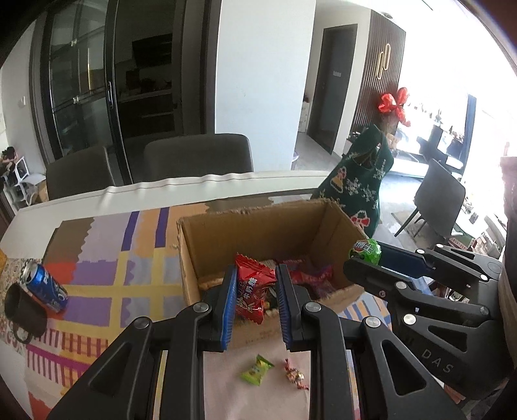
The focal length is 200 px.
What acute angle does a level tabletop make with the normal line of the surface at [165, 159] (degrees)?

27

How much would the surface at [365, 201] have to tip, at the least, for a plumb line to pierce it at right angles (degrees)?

70

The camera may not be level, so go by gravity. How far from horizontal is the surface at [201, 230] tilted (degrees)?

90

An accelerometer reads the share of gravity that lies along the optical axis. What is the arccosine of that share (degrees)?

50

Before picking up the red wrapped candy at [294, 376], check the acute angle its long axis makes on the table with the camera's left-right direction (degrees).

54

